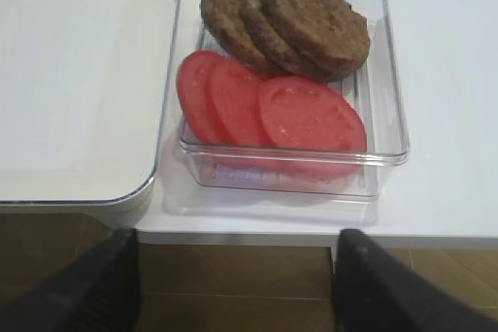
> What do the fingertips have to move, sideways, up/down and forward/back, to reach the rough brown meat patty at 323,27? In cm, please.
6.2 cm to the right; 3.5 cm up; 24.3 cm forward
